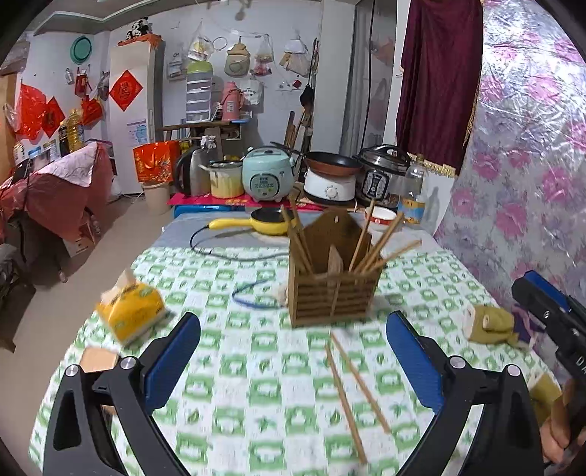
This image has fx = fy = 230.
Could you figure out which of the spot at (120, 125) and the spot at (375, 281) is farther away?
The spot at (120, 125)

Could you figure out which of the spot at (188, 350) and the spot at (389, 242) is farther away?
The spot at (389, 242)

Could you figure out which of the spot at (363, 396) and the spot at (299, 426) is farther away?
The spot at (363, 396)

Tell me the distance between the spot at (120, 125) and the spot at (389, 242).
258.5 centimetres

Estimate how far from the lens the spot at (298, 128) is.
220.0 centimetres

